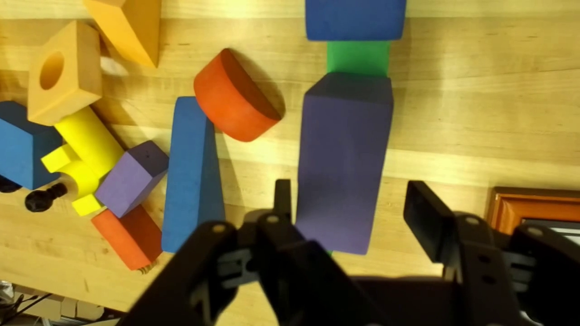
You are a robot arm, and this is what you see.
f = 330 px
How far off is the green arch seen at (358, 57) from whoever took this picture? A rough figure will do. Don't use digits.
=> Twenty centimetres
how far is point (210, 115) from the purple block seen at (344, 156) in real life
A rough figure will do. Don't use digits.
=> Seventeen centimetres
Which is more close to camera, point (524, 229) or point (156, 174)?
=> Point (524, 229)
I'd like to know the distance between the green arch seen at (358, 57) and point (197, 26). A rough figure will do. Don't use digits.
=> Seventeen centimetres
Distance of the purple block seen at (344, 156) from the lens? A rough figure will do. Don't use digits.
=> Fourteen centimetres
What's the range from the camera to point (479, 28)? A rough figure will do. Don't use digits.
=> Twenty-four centimetres
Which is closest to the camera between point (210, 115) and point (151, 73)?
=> Point (210, 115)
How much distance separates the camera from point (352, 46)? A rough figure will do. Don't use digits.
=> Nineteen centimetres
